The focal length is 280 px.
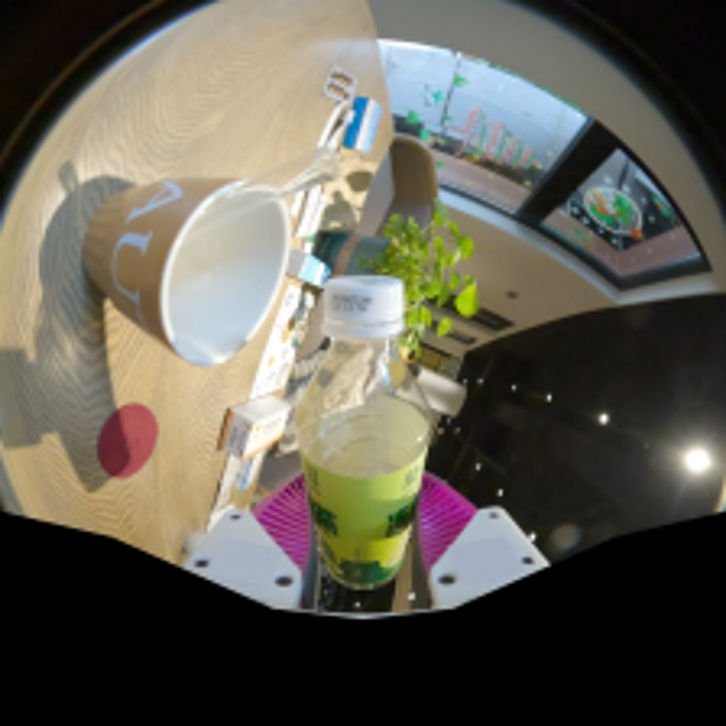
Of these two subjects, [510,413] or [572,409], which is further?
[510,413]

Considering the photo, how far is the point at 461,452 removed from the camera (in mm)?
4817

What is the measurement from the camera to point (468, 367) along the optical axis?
583.7 centimetres

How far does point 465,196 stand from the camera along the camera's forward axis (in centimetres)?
152.6

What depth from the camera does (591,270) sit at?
140.7 cm

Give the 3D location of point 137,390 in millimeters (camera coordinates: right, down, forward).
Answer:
(-217, 28, 204)

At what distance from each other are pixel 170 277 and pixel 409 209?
1.603 m

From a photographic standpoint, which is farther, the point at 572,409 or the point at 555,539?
the point at 572,409

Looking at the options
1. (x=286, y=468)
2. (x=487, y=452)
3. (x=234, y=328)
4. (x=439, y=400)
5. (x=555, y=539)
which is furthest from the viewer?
(x=439, y=400)

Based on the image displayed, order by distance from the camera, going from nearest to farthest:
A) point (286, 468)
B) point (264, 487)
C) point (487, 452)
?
point (264, 487) < point (286, 468) < point (487, 452)

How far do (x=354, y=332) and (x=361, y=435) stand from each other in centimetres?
3.4

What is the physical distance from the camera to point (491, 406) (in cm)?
447.3

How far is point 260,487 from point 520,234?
2046 millimetres

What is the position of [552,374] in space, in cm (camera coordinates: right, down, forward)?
(235.7, 16.2, 298.4)

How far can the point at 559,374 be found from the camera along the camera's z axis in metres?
2.847

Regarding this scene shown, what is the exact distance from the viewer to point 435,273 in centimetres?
47.7

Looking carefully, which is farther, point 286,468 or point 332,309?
point 286,468

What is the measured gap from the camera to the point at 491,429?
4.263 metres

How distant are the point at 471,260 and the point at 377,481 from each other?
2.544 m

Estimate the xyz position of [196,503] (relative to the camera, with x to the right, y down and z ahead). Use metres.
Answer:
(-0.289, 0.245, 0.374)

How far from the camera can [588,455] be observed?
1940 mm

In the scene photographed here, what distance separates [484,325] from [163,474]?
4643mm

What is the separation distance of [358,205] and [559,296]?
2.292 m
